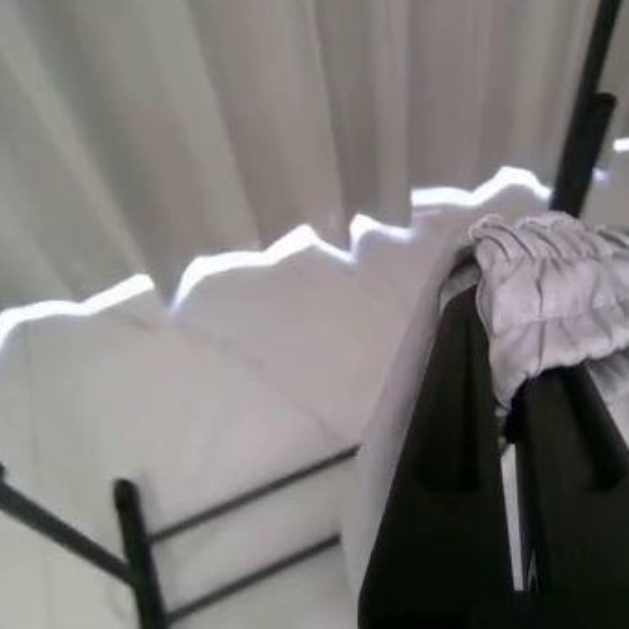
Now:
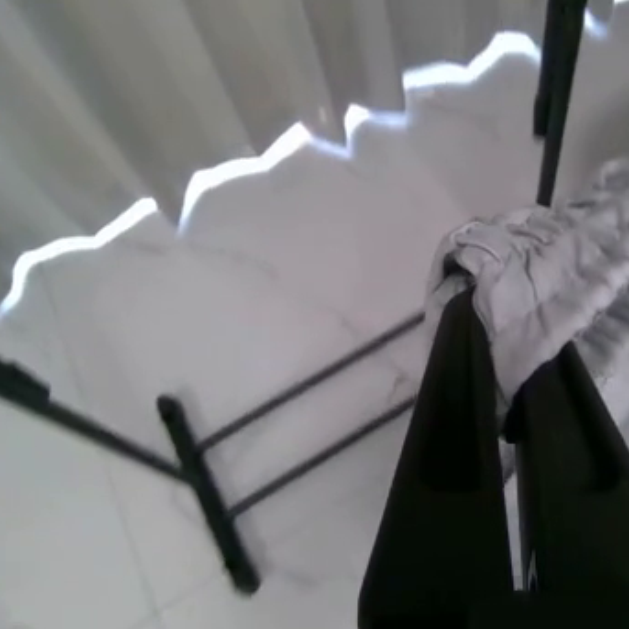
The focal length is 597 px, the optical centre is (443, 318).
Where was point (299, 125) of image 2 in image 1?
[307, 226]
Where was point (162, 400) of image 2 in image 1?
[118, 484]
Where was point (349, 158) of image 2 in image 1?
[352, 264]
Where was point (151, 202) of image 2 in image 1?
[147, 279]
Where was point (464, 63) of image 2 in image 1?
[470, 189]
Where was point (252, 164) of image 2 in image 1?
[255, 257]
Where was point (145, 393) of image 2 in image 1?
[102, 474]
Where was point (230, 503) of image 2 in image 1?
[170, 607]
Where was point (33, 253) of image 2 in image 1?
[19, 311]
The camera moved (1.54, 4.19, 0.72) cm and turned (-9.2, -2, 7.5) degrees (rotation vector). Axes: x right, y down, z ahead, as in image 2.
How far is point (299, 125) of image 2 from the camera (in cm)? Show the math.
Same point in image 1: (307, 226)
Lens distortion: small
With the camera's turn undone = (307, 226) rotated by (9.2, 2, -7.5) degrees = (307, 144)
Shift in y = 144 - 125 = 19 px
Pixels from centre = 144 - 318 = -174 px
Depth = (focal length * move down - pixels from centre * move ahead) / shift = (597 * 4.19 - (-174) * 0.72) / 19 = (2501.43 - (-125.28)) / 19 = 2626.71 / 19 = 138.2 cm
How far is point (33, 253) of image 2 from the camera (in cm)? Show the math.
Same point in image 1: (19, 311)
Lens distortion: too large to triangulate
Estimated depth ~ 130.6 cm
